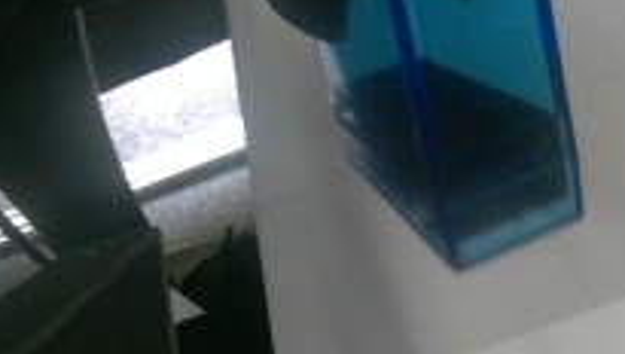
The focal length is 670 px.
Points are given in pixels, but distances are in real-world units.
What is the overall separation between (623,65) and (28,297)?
0.25 m

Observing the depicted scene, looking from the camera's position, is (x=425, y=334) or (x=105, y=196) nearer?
(x=425, y=334)

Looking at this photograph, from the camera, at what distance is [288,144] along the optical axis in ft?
0.99

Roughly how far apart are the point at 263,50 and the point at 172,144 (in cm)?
108.3

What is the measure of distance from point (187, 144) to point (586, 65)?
1.18 meters

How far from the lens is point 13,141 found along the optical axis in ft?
1.27

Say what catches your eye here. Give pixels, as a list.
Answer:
- stamp (455, 41)

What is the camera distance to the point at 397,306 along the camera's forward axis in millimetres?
228

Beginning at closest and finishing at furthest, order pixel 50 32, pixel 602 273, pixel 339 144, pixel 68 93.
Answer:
pixel 602 273 → pixel 339 144 → pixel 50 32 → pixel 68 93

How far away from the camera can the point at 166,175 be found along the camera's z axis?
1359mm

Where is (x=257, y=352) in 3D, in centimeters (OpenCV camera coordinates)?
(-1.9, 6.5, 24.9)

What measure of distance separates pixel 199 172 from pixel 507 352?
115.5 centimetres

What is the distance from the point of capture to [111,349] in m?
0.08

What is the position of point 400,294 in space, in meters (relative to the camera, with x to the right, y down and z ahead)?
(0.032, 0.041, 0.231)

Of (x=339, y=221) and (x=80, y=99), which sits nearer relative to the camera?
(x=339, y=221)

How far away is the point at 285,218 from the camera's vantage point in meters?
0.28

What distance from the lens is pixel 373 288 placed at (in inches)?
9.34

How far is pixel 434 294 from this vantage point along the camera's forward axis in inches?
8.88
